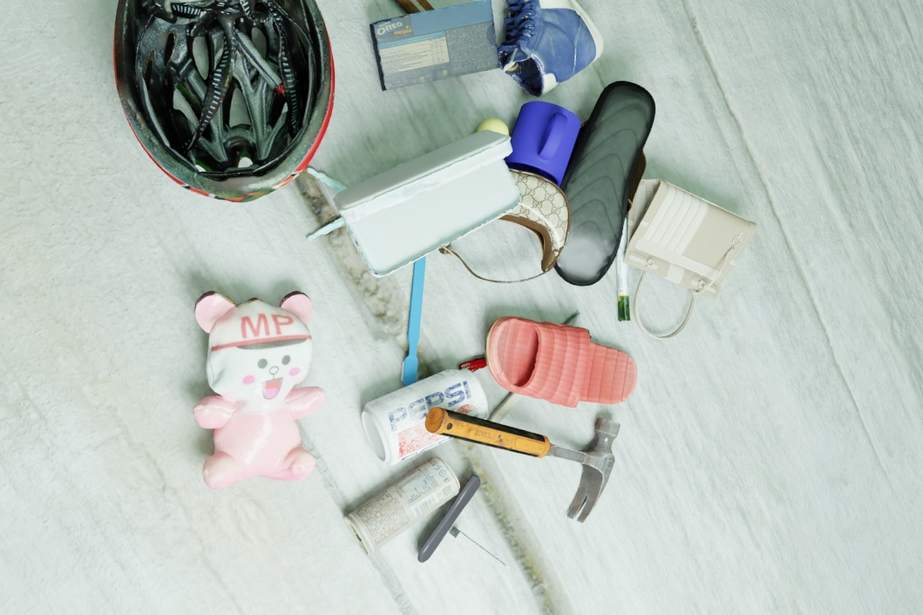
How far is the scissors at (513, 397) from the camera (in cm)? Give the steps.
Opposite edges: (460, 368), (579, 314)
True span across the line of sight: about 17.0 cm
Apparent span = sqrt((579 - 460)^2 + (368 - 314)^2) = 131 px
Focal length: about 800 px
Depth = focal length * true span / apparent span = 800 * 17.0 / 131 = 103.8 cm
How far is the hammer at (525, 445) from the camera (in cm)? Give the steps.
Opposite edges: (430, 410), (592, 510)
True span across the line of sight: about 23.0 cm
Apparent span = sqrt((592 - 430)^2 + (510 - 410)^2) = 190 px
Depth = focal length * true span / apparent span = 800 * 23.0 / 190 = 96.8 cm
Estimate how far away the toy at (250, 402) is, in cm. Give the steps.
Opposite edges: (217, 292), (219, 489)
True span across the line of sight: about 21.6 cm
Apparent span = sqrt((219 - 217)^2 + (489 - 292)^2) = 197 px
Depth = focal length * true span / apparent span = 800 * 21.6 / 197 = 87.7 cm
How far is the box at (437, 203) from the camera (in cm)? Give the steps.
Opposite edges: (348, 231), (512, 149)
True span across the line of sight: about 21.2 cm
Apparent span = sqrt((512 - 348)^2 + (231 - 149)^2) = 183 px
Depth = focal length * true span / apparent span = 800 * 21.2 / 183 = 92.7 cm
